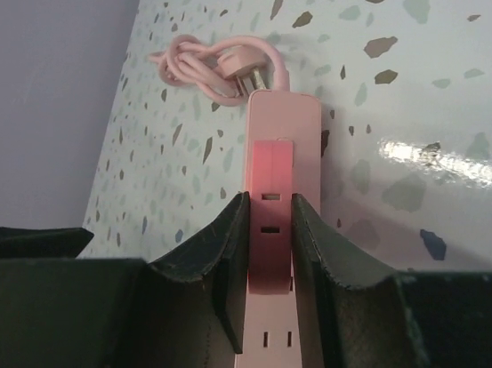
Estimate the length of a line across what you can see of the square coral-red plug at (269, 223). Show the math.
True span ~ 6.1 cm
Opposite edges: (268, 294), (271, 141)
Span in pixels = sqrt((271 - 268)**2 + (294 - 141)**2) = 153 px
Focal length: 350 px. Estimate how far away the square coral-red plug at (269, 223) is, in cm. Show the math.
Distance = focal length * true span / span in pixels = 350 * 6.1 / 153 = 14.0 cm
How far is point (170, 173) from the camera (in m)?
0.380
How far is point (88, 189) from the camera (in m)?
0.641
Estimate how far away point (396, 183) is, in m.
0.180
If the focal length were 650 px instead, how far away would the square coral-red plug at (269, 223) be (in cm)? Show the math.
Distance = focal length * true span / span in pixels = 650 * 6.1 / 153 = 25.9 cm
